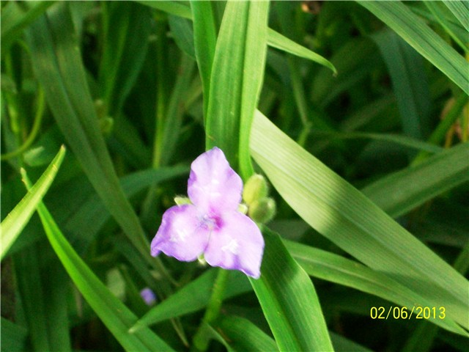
I'd like the distance from the camera to the purple flower at (212, 220). Measure in meters. A rough figure will do.
0.24 m
Tell me how much more distant the narrow green leaf at (355, 220) is than the flower petal at (237, 245). Measure in meters. A rough figure will do.
0.05 m
In this picture, how far from the camera is the blade of grass at (360, 279)? Measure in meters. A rough figure will do.
0.29 m
Distance of the green plant stem at (443, 126) from the lens? Measure in meters. A rough figure will do.
0.37 m
For point (26, 206) and point (135, 182), which is farther from the camera?
point (135, 182)
depth of point (130, 23)
Measure in meters. A rough figure will do.
0.38 m
